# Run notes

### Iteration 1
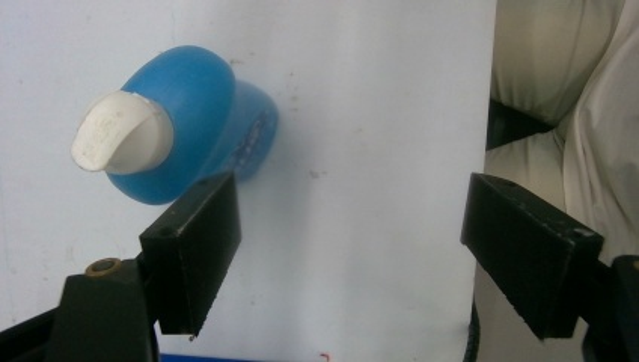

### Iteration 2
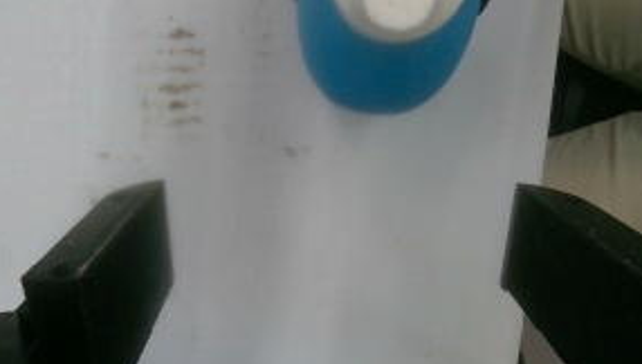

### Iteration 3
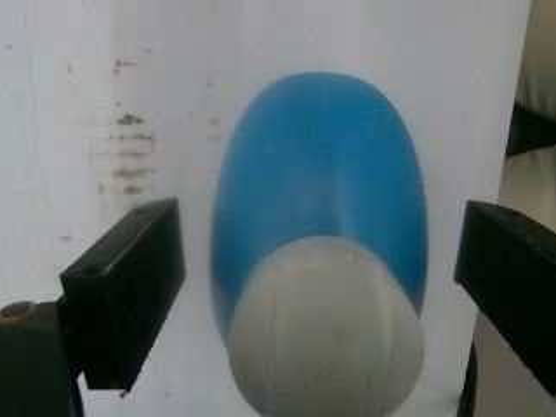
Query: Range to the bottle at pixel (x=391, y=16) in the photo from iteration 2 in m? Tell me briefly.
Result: 0.107 metres or so.
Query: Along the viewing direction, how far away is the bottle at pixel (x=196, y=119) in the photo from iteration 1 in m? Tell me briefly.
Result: Roughly 0.148 metres from the viewpoint.
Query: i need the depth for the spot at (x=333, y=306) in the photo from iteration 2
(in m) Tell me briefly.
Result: It's roughly 0.327 metres from the lens.
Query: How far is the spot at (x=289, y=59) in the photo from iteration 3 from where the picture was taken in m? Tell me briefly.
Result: Roughly 0.225 metres from the viewpoint.
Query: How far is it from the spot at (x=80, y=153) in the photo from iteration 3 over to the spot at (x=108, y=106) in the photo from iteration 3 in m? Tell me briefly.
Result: Looks like 0.037 metres.
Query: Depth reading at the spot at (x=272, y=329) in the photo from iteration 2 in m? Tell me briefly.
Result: It's roughly 0.327 metres from the lens.
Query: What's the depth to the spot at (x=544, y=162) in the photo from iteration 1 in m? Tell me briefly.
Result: 0.443 metres or so.
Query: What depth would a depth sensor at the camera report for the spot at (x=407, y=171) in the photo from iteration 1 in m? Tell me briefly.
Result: I'd say 0.313 metres.
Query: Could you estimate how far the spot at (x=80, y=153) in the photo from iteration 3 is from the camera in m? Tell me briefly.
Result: Close to 0.244 metres.
